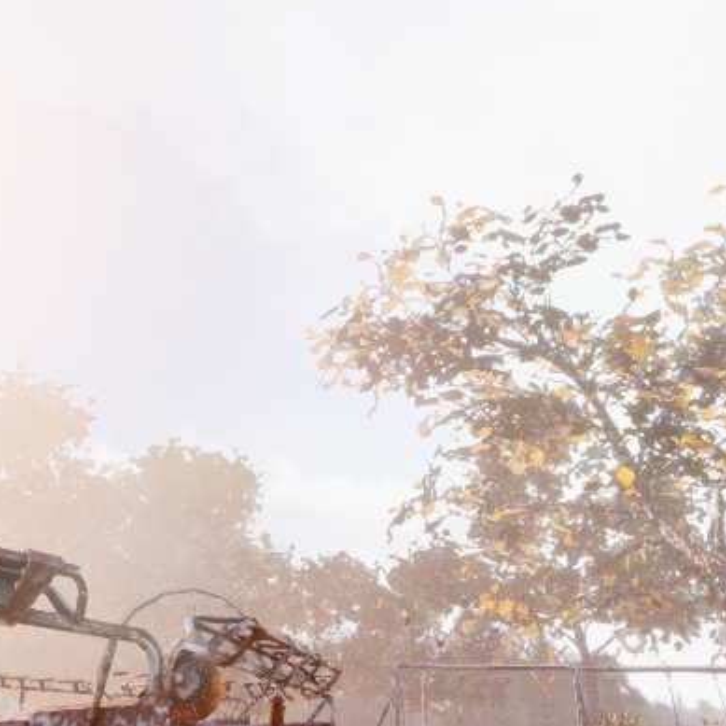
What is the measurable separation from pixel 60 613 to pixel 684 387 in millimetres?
33504

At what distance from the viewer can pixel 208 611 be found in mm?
52564

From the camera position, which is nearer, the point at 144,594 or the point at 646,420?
the point at 646,420

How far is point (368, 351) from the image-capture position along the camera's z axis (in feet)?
104

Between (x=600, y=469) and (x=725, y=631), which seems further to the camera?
(x=600, y=469)

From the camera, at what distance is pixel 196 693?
3.41 meters

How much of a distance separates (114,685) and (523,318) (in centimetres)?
5573

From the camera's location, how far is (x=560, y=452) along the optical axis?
2162 inches

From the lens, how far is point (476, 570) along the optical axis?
177 feet

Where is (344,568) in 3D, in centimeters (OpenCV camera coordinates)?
(-253, 2277, 6767)

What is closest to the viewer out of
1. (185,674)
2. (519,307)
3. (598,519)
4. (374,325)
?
(185,674)

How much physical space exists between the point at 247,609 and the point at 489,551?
24.3 meters

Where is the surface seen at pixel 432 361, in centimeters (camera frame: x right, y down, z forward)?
(312, -12, 2949)

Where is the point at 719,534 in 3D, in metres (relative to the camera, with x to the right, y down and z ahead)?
(14.85, 7.24, 27.97)

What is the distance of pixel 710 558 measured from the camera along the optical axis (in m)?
28.5

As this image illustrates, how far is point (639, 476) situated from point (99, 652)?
69.2 meters

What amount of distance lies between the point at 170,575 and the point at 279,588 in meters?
16.4

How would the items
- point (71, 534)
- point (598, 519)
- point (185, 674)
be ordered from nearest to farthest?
point (185, 674)
point (598, 519)
point (71, 534)

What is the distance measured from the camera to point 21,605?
1.40m

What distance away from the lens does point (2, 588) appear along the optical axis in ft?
4.94

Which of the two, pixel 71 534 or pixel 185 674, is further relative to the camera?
pixel 71 534

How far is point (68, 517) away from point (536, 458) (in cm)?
5172

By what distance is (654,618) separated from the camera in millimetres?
51207
